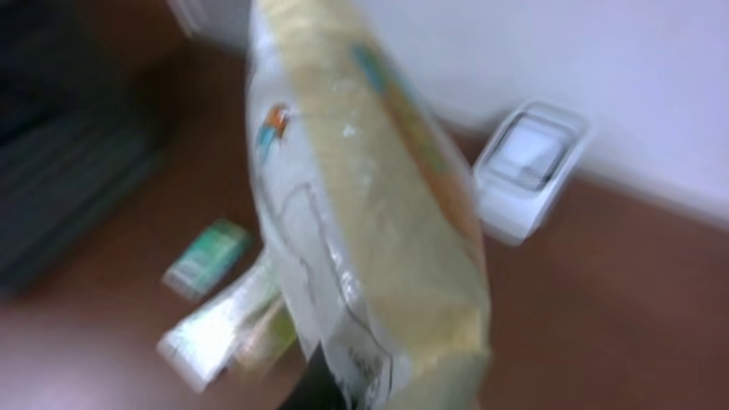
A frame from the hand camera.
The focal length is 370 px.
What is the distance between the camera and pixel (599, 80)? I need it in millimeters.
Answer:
401 millimeters
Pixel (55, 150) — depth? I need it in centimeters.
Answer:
47.9 centimeters
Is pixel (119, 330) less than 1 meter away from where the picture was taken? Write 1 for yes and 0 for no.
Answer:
1
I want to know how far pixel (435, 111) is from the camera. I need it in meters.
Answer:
0.582 meters
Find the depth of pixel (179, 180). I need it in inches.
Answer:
23.0 inches
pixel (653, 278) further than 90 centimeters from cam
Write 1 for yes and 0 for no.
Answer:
0
